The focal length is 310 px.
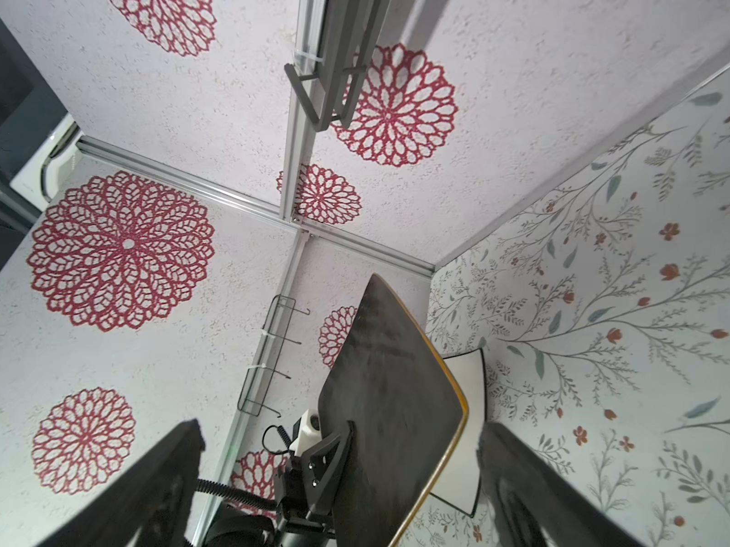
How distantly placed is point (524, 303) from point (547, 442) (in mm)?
178

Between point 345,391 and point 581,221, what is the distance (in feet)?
1.218

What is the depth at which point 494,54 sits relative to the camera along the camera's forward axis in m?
0.394

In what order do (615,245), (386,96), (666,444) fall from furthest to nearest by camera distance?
(386,96), (615,245), (666,444)

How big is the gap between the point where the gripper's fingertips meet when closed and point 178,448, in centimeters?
4.5

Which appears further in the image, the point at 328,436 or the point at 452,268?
the point at 452,268

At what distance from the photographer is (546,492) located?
7.1 centimetres

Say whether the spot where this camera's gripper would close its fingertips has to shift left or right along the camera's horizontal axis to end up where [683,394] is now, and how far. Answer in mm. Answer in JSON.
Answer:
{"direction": "right", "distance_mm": 271}

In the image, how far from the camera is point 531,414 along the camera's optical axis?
411mm

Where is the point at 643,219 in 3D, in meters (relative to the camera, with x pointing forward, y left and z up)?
(0.352, -0.296, 0.055)

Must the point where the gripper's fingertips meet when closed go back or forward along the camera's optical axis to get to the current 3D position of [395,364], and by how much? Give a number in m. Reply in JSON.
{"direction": "forward", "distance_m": 0.196}

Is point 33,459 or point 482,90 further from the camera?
point 33,459

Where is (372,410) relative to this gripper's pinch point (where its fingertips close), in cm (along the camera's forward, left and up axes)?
(21.4, -1.5, -7.9)

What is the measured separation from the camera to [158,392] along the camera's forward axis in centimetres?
60.7

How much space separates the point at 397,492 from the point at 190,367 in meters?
0.564

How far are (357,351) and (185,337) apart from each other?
1.598ft

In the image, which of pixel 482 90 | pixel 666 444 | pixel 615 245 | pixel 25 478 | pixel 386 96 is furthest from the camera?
pixel 25 478

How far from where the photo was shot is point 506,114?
459 millimetres

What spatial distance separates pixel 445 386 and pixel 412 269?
655 mm

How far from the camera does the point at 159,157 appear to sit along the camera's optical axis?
70.4cm

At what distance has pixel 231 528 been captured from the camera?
0.325 meters

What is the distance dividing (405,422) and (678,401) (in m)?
0.229

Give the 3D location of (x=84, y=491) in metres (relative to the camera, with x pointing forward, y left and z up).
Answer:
(0.527, 0.514, -0.373)

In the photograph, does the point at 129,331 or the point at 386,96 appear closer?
the point at 386,96

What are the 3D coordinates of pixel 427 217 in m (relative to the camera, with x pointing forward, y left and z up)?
(0.697, -0.137, 0.119)

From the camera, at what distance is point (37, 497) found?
0.505 m

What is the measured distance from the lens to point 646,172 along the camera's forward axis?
36.3cm
